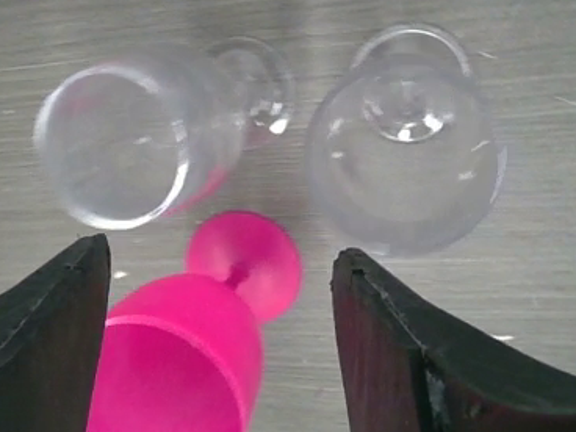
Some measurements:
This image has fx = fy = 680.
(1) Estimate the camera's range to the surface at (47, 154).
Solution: That's 238 mm.
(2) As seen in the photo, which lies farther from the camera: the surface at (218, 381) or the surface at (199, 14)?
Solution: The surface at (199, 14) lies farther out.
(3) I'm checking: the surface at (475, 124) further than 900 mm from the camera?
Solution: No
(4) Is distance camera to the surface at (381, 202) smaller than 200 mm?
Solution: No
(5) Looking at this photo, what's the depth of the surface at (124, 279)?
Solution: I'd say 449 mm.
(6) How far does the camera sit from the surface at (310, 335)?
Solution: Approximately 435 mm.
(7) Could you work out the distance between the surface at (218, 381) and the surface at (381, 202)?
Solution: approx 148 mm
